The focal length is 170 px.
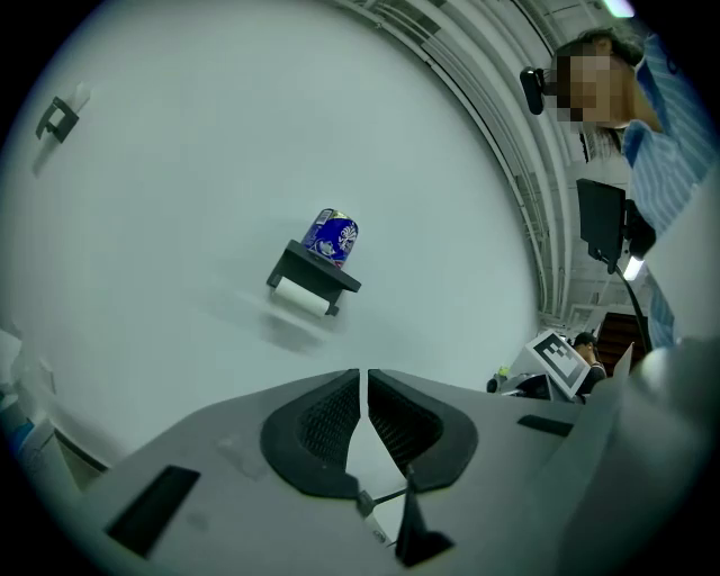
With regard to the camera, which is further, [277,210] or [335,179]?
[335,179]

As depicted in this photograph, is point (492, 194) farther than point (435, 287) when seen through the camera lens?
Yes

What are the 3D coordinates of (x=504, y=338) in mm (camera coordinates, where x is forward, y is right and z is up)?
(1165, 1195, -435)

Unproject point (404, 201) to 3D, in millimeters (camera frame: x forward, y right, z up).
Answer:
(519, 135, 281)

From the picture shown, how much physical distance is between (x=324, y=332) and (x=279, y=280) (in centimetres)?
19.2

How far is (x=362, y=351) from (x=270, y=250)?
363 mm

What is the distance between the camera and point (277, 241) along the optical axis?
34.9cm

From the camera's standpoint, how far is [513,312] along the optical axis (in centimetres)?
126.7

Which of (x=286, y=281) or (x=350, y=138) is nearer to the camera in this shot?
(x=286, y=281)

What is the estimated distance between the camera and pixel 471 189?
0.759 m

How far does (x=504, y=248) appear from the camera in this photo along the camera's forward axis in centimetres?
103.3

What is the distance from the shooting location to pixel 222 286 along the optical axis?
29.7 centimetres

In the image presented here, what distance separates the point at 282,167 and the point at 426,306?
2.013 feet

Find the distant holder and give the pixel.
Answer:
(315, 270)

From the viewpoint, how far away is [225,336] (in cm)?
30.2

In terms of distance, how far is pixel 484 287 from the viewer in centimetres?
84.6

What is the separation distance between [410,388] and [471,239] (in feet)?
2.931

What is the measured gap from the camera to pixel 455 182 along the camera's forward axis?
674 mm
